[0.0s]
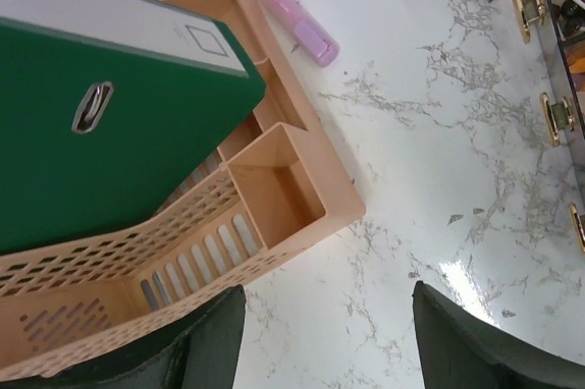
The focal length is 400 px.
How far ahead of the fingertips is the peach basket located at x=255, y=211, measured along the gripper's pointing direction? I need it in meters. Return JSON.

{"estimate_m": 0.153}

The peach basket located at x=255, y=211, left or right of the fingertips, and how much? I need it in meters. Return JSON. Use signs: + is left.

{"left_m": 0.062}

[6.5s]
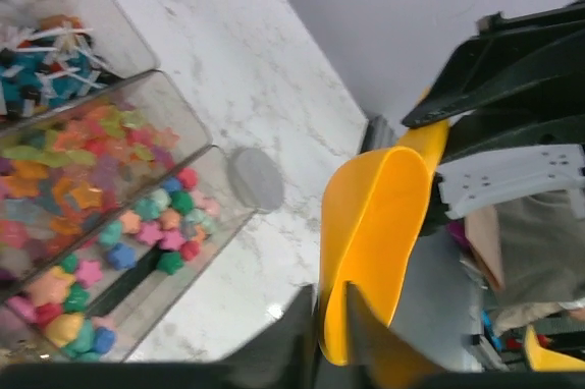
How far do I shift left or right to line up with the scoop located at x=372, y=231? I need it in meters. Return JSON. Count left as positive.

{"left_m": -0.023}

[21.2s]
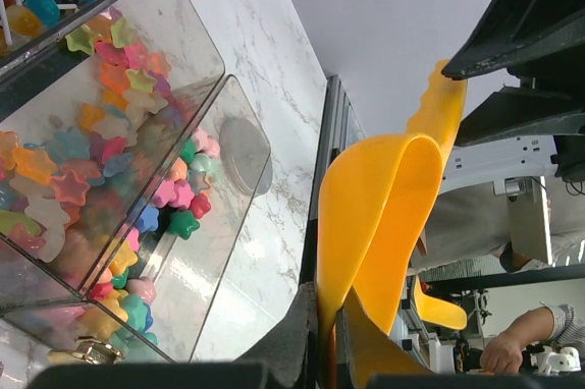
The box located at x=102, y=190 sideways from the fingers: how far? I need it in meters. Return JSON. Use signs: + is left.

{"left_m": 0.136}

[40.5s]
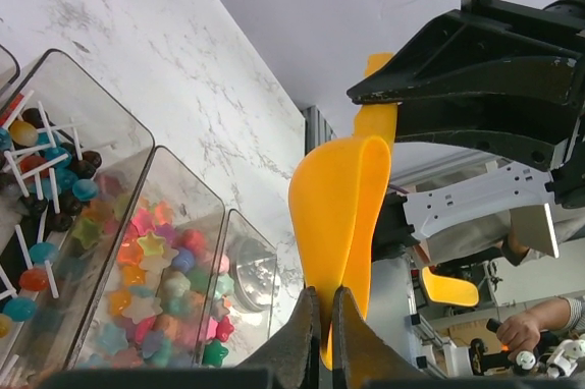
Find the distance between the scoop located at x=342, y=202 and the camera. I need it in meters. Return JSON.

{"estimate_m": 0.162}

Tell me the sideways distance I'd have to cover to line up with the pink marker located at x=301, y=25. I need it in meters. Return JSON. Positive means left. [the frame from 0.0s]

{"left_m": 0.027}

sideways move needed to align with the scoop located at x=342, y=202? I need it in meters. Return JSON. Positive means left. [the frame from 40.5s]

{"left_m": -0.006}

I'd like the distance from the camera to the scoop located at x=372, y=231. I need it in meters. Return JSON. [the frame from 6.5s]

{"estimate_m": 0.215}

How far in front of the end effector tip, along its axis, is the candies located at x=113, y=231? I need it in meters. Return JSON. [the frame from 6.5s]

{"estimate_m": 0.137}

